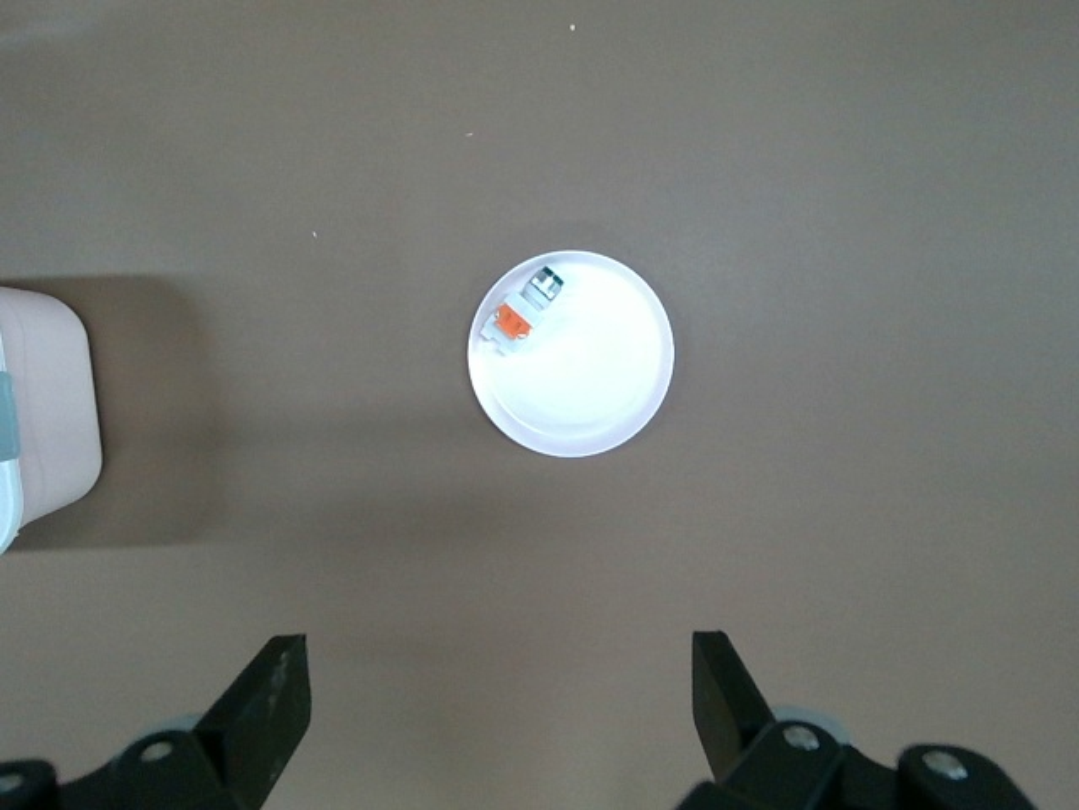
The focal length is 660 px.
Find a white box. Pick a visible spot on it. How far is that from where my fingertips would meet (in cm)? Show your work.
Where the fingertips would meet: at (500, 645), depth ≈ 16.4 cm
White box: at (51, 437), depth ≈ 53.1 cm
Ahead = object depth − fingertip depth = 53.1 − 16.4 = 36.7 cm
Right of the fingertips ≈ -39.4 cm
Down from the fingertips ≈ -3.5 cm
Straight-line distance = √(ahead² + right² + down²) = √(36.7² + (-39.4)² + (-3.5)²) = 54.0 cm
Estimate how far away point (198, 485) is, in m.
0.623
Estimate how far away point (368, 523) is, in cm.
62.4
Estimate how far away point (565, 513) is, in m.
0.620
